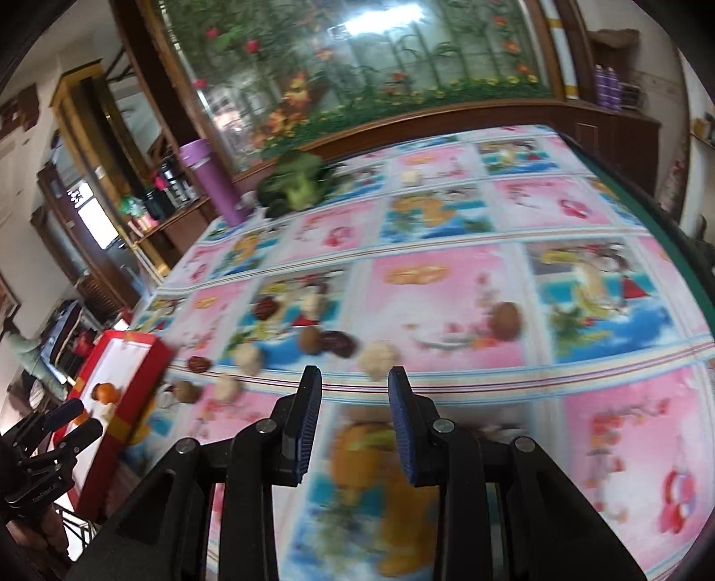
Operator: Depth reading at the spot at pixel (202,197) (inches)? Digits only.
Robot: 54.8
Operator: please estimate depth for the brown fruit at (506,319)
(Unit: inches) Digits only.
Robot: 6.4
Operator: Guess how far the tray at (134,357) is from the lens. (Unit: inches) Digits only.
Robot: 12.2
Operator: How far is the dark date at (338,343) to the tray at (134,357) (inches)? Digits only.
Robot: 13.4
